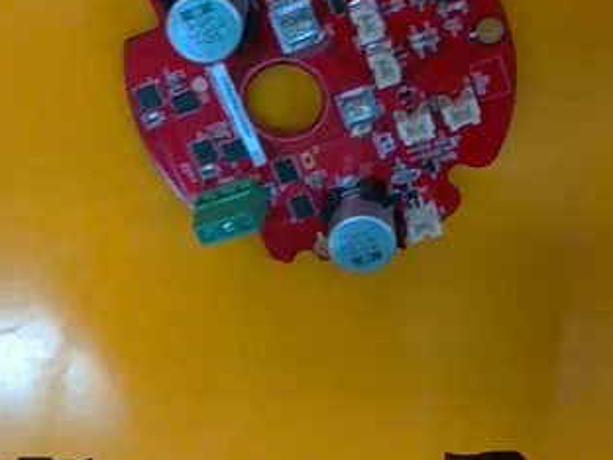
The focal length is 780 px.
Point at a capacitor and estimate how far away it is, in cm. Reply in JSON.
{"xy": [203, 22], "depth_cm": 16.2}
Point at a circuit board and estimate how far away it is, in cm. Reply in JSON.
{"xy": [409, 56], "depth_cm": 17.9}
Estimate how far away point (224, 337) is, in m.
0.218
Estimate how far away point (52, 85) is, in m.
0.187
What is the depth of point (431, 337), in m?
0.222
